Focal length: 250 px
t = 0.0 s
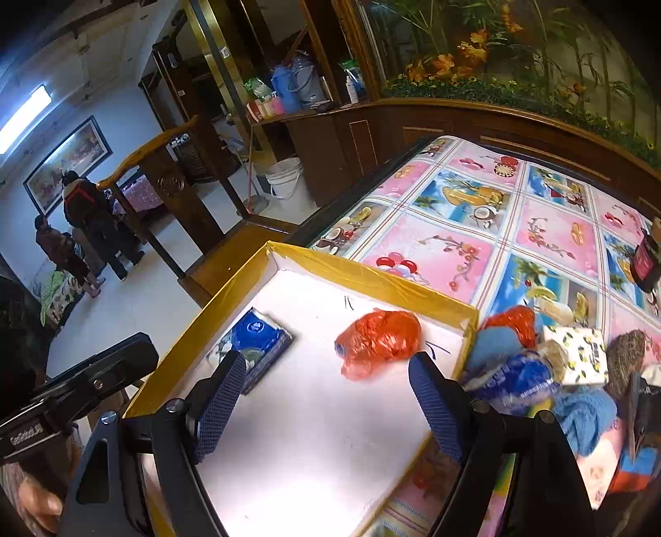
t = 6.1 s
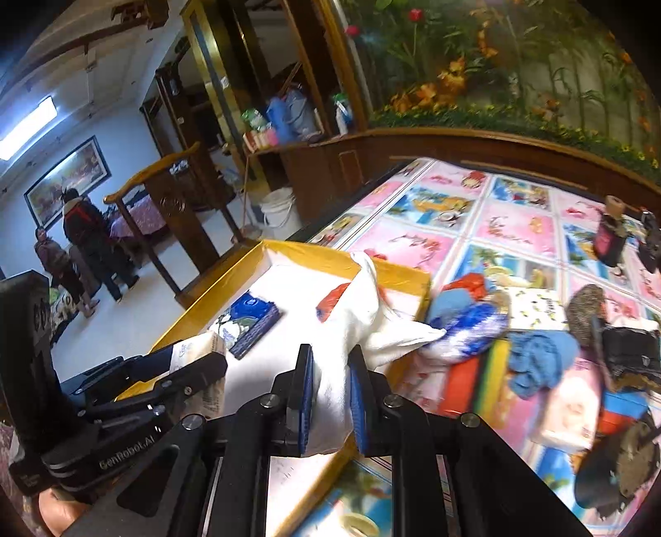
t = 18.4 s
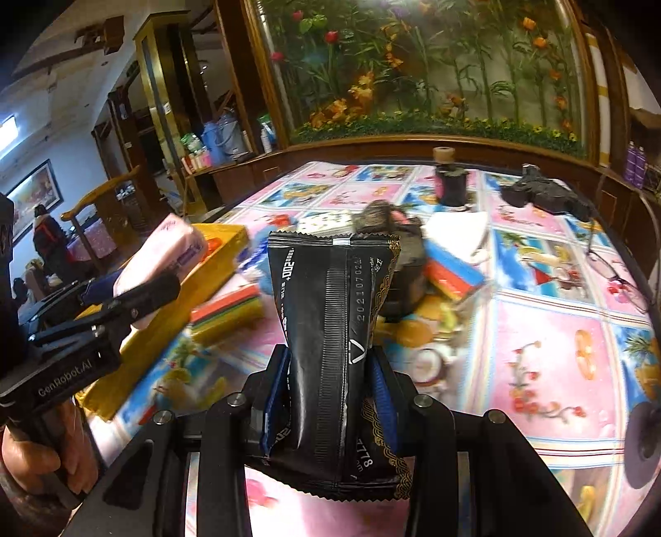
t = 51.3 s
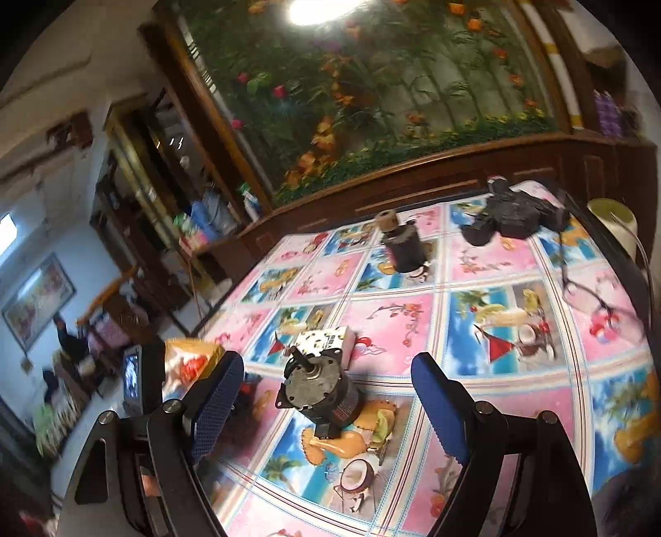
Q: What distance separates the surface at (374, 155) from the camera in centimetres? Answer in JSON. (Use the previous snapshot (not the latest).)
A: {"result_cm": 120.7}
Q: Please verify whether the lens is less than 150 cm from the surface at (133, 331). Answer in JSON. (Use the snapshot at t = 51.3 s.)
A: {"result": true}
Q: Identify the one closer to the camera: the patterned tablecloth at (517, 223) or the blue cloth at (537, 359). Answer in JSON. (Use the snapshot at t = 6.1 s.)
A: {"result": "blue cloth"}
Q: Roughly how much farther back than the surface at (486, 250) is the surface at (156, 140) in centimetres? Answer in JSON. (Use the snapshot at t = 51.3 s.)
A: {"result_cm": 140.7}
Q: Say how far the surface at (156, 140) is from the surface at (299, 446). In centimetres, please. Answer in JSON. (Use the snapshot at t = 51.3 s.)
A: {"result_cm": 270.1}
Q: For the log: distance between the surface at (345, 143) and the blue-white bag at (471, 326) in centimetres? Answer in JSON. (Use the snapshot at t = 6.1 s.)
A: {"result_cm": 143.2}
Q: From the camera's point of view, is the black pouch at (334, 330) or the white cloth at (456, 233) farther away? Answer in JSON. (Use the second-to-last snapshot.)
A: {"result": "white cloth"}
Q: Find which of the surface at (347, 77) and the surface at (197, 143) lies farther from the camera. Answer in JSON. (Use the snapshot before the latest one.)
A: {"result": "surface at (197, 143)"}
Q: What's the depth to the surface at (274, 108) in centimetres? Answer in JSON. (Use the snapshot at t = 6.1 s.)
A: {"result_cm": 136.3}
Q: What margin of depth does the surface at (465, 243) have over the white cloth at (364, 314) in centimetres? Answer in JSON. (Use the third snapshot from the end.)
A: {"result_cm": 16.2}
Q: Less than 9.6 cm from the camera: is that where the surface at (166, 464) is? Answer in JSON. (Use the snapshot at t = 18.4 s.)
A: {"result": true}
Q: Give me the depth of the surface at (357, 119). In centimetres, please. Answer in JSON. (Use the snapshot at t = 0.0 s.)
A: {"result_cm": 115.9}
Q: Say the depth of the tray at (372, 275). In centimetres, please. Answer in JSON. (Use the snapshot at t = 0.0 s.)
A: {"result_cm": 21.9}
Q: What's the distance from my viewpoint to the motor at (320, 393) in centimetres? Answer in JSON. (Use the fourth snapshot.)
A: {"result_cm": 20.1}
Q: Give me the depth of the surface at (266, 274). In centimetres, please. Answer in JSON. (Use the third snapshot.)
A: {"result_cm": 28.9}
